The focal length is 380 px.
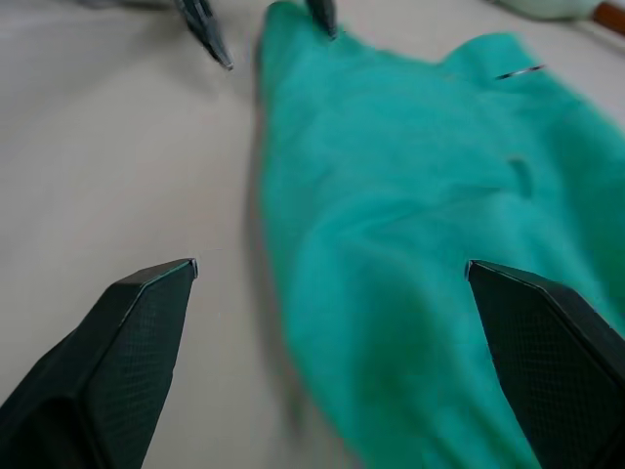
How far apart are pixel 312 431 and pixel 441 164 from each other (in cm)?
15.4

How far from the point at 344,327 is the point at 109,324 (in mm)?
81

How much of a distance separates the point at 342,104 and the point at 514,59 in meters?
0.192

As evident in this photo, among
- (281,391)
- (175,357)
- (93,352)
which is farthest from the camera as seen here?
(281,391)

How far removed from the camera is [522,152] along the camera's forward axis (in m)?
0.250

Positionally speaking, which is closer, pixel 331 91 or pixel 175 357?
pixel 175 357

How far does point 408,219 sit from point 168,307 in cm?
11.2

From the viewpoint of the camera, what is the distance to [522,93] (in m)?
0.305

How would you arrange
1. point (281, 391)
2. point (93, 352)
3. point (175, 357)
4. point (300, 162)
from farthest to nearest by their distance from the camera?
1. point (300, 162)
2. point (281, 391)
3. point (175, 357)
4. point (93, 352)

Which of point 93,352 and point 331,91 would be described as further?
point 331,91

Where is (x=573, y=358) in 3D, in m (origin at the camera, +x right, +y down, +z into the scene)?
(0.043, 0.021, 0.062)

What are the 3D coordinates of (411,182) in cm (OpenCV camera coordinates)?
(4.9, -2.5, 19.1)

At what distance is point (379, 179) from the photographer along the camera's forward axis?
7.30 inches

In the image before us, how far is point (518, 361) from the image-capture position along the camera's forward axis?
0.253ft

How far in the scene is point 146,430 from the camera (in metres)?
0.071

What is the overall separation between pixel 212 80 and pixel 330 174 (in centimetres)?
12.6

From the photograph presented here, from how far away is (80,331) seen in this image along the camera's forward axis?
0.064m

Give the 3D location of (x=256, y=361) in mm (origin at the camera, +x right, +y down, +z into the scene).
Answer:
(-19, 43, 129)

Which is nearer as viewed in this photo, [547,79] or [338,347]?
[338,347]

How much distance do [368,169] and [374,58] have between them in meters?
0.141

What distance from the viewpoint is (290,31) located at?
28.1 cm

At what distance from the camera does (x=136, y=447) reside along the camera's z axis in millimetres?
67

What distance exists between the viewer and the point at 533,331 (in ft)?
0.238
